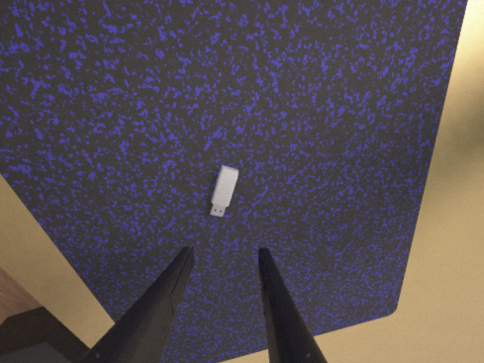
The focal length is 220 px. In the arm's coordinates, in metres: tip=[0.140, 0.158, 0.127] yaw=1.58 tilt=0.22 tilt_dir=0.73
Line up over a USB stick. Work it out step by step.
USB stick: pixel (223, 190)
Spot straight below the gripper: (220, 201)
Error right in the image ≈ 0.003 m
Error up in the image ≈ 0.011 m
Image right, in the arm's axes = (cos(yaw), sin(yaw)) = (cos(1.58), sin(1.58)) = (-0.009, 1.000)
Image up, in the arm's axes = (-sin(yaw), cos(yaw)) = (-1.000, -0.009)
Move = error right × image right + error up × image up = 0.003 × (-0.009, 1.000) + 0.011 × (-1.000, -0.009) = (-0.011, 0.003) m
New position = tip + move = (0.140, 0.158) + (-0.011, 0.003) = (0.129, 0.161) m
Distance to move = √((-0.011)² + 0.003²) = 0.011 m
Lined up before the move (within 0.02 m)? 0.011 < 0.02, so yes
